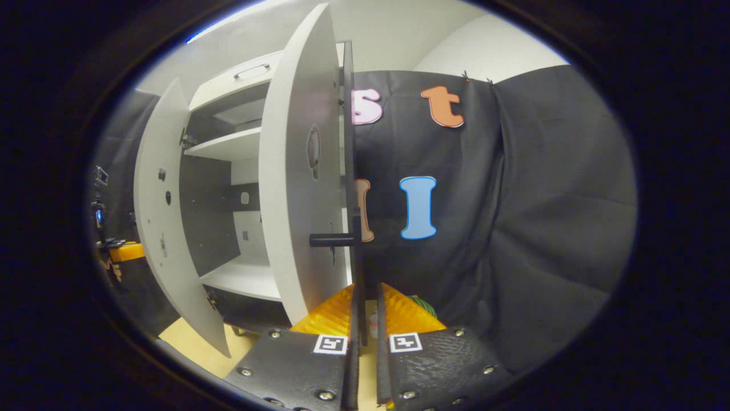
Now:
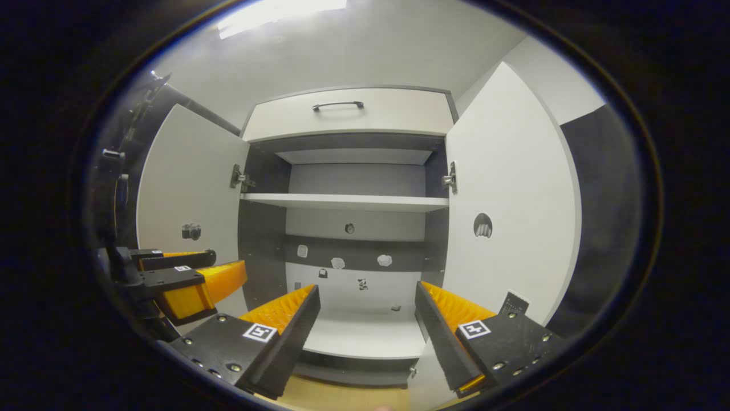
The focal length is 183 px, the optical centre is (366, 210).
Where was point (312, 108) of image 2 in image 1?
[233, 76]
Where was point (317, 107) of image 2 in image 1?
[237, 75]
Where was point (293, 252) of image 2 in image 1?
[237, 201]
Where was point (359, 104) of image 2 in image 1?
[266, 65]
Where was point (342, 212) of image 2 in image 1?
hidden
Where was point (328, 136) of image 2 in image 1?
[242, 92]
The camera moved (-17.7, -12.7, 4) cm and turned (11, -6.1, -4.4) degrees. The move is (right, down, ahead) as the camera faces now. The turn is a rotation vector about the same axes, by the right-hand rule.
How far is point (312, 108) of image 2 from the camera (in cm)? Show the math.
Same point in image 1: (233, 76)
Lens distortion: too large to triangulate
Depth ≈ 33.6 cm
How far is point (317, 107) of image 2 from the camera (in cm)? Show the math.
Same point in image 1: (237, 75)
Lens distortion: too large to triangulate
Depth ≈ 32.9 cm
